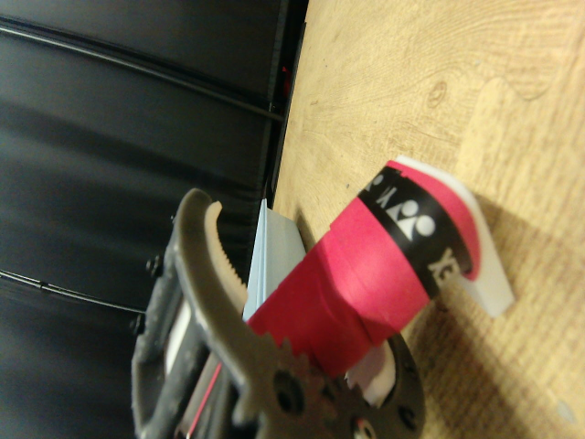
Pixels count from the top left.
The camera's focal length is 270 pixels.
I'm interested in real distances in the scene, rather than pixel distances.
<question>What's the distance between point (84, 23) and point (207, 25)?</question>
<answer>217 mm</answer>
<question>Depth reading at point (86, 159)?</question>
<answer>543 mm</answer>
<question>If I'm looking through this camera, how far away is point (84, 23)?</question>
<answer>475 mm</answer>
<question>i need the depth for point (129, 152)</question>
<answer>547 mm</answer>
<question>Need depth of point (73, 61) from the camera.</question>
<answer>491 mm</answer>
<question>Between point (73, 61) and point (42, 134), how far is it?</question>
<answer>156 mm</answer>
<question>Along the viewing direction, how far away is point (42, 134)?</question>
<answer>524 mm</answer>
